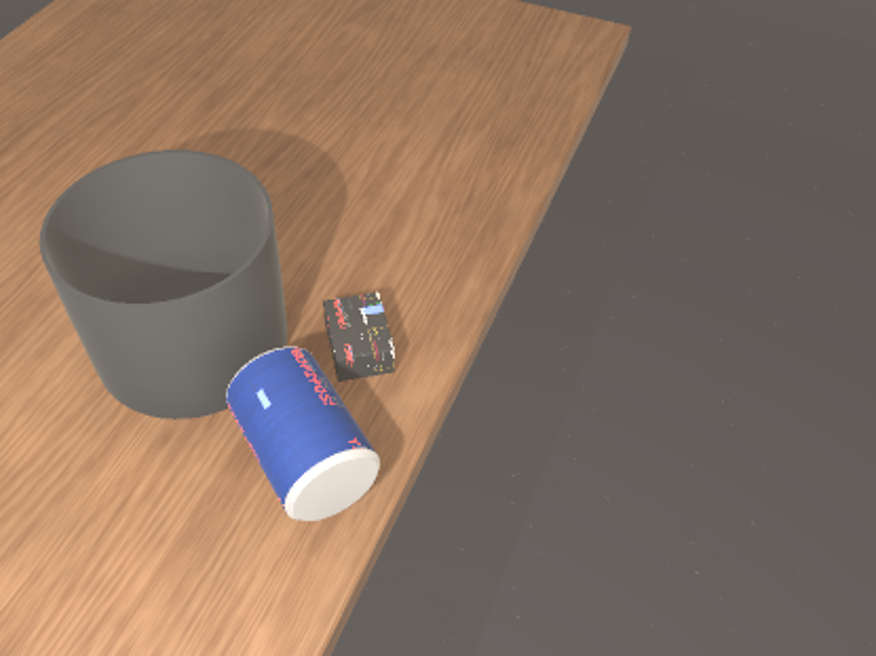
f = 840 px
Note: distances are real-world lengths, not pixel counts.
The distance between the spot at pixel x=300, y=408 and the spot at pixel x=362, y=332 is 119 mm.
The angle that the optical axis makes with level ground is 50°.
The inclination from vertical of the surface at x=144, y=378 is 1°.
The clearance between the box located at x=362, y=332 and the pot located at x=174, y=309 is 32 mm.
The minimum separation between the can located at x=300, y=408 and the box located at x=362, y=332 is 18 mm.
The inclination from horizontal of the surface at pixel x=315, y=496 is 90°.
